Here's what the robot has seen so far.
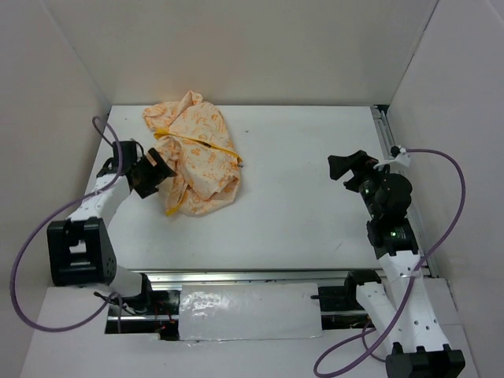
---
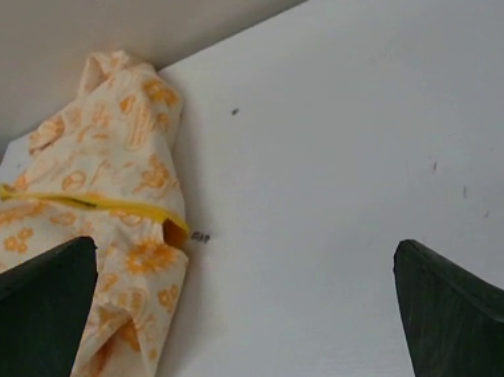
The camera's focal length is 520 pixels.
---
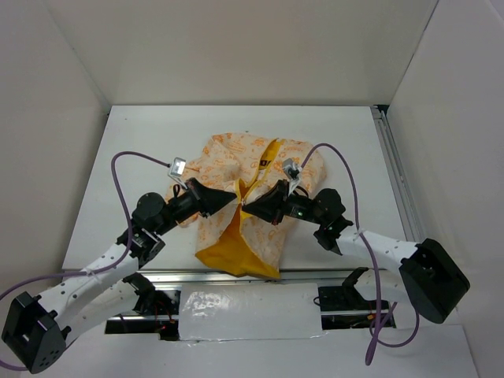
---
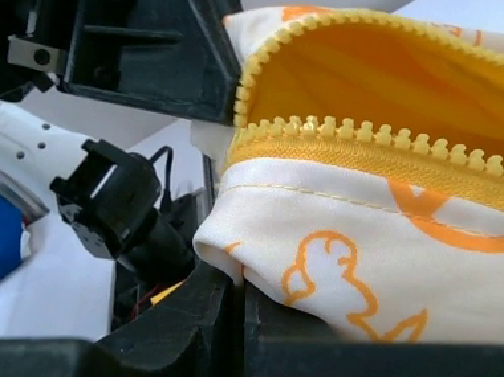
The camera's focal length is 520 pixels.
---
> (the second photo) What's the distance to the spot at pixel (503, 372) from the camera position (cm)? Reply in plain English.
Depth: 8.2 cm.
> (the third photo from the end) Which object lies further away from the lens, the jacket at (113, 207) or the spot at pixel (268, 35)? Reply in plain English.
The spot at pixel (268, 35) is more distant.
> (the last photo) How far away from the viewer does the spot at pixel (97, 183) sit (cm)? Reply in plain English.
About 45.1 cm from the camera.
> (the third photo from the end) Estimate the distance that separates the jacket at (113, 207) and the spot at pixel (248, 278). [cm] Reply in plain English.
The distance is about 17.1 cm.
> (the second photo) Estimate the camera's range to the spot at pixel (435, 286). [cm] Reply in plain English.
I'd say 11.4 cm.
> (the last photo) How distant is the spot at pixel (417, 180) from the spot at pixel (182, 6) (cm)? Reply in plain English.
roughly 10.1 cm
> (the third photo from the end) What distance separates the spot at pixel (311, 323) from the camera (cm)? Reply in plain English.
That's 44.6 cm.
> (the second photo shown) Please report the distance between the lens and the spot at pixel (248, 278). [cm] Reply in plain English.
Its depth is about 50.8 cm.
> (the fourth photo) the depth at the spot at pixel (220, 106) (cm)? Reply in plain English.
Close to 14.5 cm.
